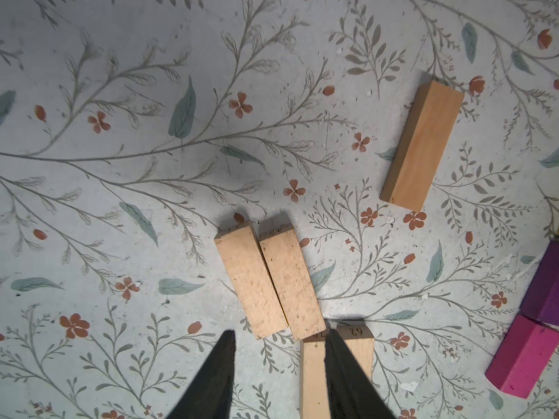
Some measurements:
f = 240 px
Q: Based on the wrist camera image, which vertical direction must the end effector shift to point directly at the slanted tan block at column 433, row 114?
Up.

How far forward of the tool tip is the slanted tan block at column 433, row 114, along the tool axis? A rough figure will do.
9 cm.

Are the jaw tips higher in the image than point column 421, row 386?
Yes.

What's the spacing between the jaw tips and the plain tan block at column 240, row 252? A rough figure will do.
7 cm.

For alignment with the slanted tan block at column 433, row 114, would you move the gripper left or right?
Right.

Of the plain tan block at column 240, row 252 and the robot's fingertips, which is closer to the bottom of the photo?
The robot's fingertips.

